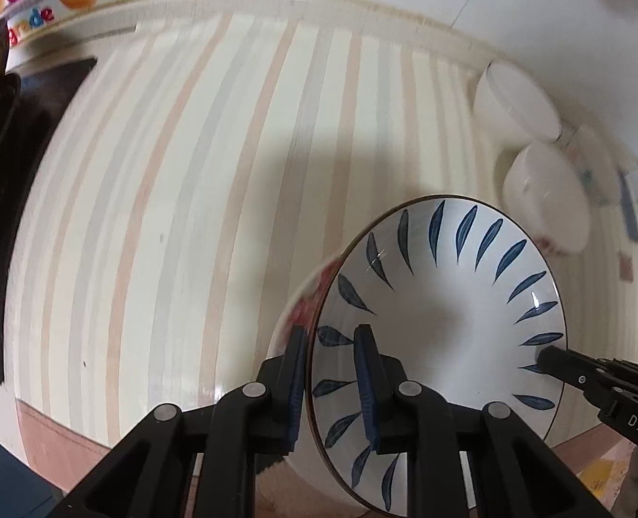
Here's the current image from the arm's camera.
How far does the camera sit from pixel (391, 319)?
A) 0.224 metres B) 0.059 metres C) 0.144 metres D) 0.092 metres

C)

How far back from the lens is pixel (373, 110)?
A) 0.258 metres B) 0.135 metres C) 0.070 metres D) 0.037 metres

A)

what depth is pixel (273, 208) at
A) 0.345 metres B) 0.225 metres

B)

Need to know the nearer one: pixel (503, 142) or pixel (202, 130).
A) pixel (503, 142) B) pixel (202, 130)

B)

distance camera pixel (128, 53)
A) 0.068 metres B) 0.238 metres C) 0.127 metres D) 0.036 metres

B)

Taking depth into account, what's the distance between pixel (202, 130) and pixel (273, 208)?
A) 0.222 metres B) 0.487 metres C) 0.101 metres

C)

